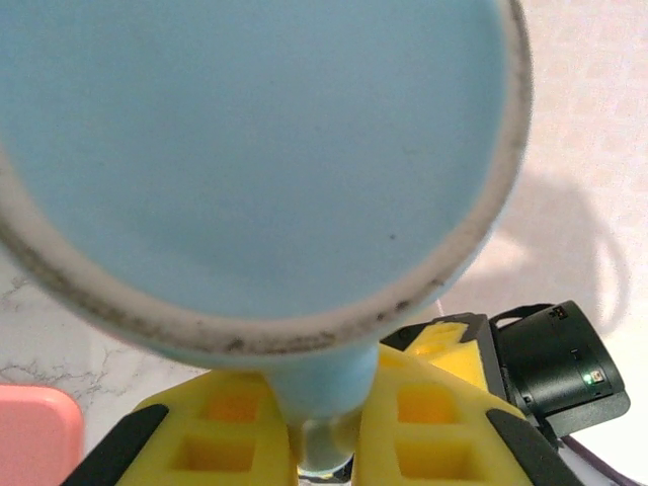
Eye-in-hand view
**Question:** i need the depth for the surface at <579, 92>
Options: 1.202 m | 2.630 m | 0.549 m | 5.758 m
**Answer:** 0.549 m

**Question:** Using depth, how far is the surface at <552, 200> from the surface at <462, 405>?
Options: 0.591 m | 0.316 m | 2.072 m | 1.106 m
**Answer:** 0.591 m

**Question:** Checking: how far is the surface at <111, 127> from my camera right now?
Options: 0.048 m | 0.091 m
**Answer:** 0.048 m

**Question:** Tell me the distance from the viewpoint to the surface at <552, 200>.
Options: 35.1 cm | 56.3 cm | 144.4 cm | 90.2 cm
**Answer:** 56.3 cm

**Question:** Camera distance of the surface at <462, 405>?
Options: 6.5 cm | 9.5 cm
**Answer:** 6.5 cm

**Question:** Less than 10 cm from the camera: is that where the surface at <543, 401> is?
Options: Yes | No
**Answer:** No

